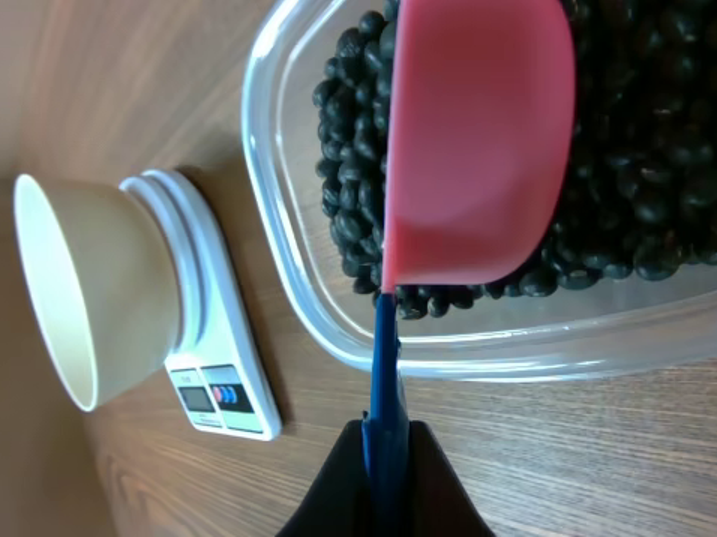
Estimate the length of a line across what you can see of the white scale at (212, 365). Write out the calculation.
Actual size ≈ 21.3 cm
Edges: (153, 170), (235, 435)
Apparent size = √((235 − 153)² + (435 − 170)²) = 277 px
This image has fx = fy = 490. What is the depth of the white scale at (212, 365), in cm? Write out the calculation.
Depth = focal length × actual size / apparent size = 490 × 21.3 / 277 = 37.7 cm
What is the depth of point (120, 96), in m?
0.441
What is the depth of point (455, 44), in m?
0.096
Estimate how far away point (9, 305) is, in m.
0.914
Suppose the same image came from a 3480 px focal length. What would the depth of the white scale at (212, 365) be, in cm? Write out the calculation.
Depth = focal length × actual size / apparent size = 3480 × 21.3 / 277 = 267.6 cm
